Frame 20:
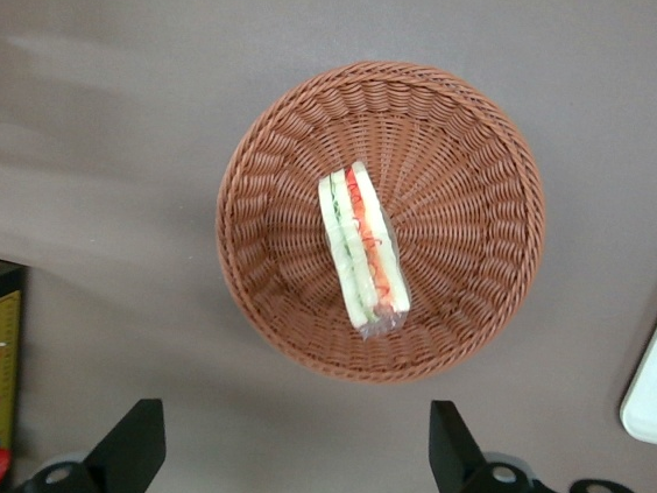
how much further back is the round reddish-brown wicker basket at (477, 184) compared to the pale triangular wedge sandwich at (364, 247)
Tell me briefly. 6.3 centimetres farther.
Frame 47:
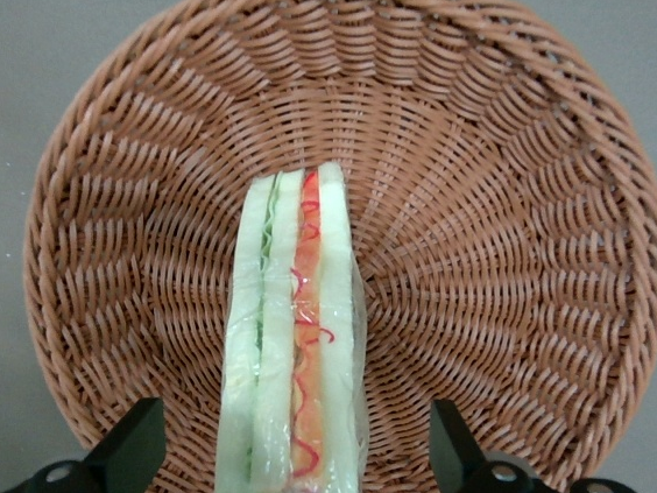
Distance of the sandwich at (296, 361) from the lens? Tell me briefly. The sandwich at (296, 361) sits about 16.4 centimetres away.
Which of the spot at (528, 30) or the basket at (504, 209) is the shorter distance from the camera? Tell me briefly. The spot at (528, 30) is closer to the camera.
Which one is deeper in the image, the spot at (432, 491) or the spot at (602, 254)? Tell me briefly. The spot at (432, 491) sits farther back.
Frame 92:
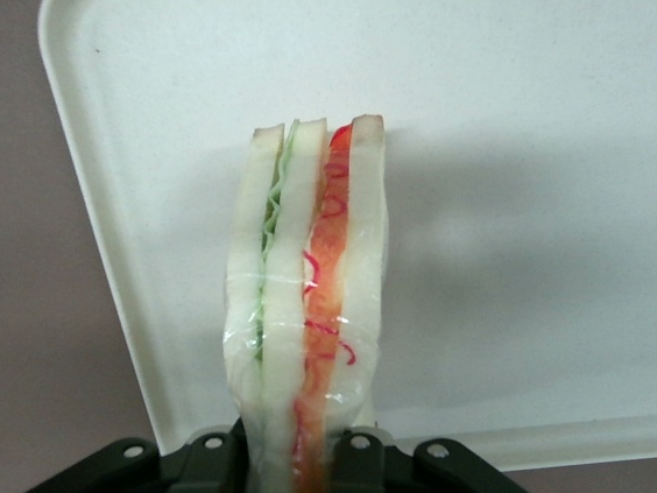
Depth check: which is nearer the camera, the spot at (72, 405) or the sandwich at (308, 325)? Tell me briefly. The nearer one is the sandwich at (308, 325).
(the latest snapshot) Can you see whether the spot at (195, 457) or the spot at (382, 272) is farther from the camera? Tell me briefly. The spot at (382, 272) is the farther one.
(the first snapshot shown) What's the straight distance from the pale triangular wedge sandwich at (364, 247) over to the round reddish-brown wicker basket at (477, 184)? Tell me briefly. Estimated: 14.3 centimetres.
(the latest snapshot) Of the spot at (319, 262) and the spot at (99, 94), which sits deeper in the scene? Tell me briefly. I think the spot at (99, 94).
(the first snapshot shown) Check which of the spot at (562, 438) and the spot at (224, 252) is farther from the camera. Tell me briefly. The spot at (562, 438) is further away.
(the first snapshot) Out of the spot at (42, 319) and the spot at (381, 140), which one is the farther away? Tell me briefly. The spot at (42, 319).
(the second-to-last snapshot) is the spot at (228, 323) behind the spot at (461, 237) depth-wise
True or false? False.
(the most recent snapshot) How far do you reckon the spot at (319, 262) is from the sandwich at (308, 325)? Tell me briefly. roughly 1.9 centimetres
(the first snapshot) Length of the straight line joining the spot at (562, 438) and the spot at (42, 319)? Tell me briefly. About 60.0 centimetres, straight-line.
